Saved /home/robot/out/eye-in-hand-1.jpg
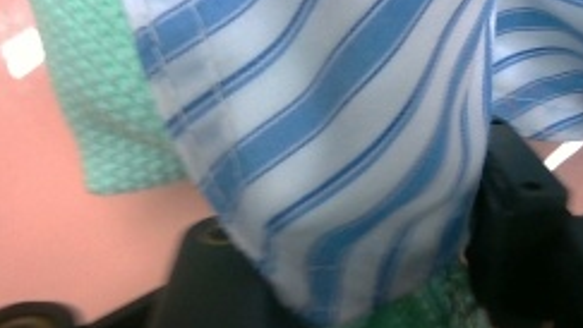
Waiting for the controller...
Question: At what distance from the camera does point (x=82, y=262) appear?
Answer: 0.14 meters

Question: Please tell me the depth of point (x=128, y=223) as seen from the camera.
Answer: 0.13 meters

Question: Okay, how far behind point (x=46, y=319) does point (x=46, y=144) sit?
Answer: 0.07 meters

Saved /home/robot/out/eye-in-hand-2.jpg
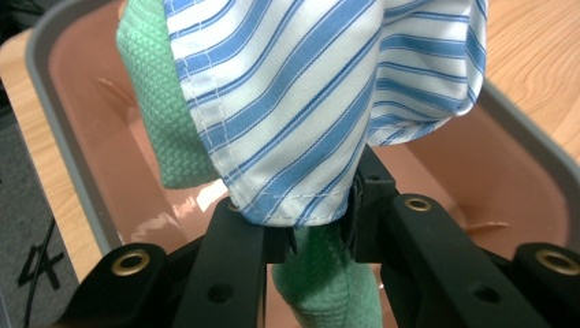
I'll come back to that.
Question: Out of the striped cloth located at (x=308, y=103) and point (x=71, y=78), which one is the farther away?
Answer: point (x=71, y=78)

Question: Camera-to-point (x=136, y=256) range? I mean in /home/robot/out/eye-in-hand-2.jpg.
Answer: 0.06 meters

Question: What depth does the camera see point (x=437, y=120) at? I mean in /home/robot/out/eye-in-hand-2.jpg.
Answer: 0.09 meters

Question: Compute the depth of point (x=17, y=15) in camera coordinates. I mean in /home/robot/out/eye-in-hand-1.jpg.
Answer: 0.12 meters

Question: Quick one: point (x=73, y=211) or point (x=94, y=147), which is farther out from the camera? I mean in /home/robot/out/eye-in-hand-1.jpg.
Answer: point (x=73, y=211)

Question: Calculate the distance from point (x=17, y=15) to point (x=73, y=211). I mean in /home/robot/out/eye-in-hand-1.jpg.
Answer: 0.05 meters

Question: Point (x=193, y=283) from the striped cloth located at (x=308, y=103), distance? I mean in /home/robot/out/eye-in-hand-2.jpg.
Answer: 0.04 meters

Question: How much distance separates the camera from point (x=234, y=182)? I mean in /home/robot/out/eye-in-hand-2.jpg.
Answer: 0.07 meters

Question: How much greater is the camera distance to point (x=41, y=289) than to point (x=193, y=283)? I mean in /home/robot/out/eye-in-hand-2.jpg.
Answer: 0.79 meters

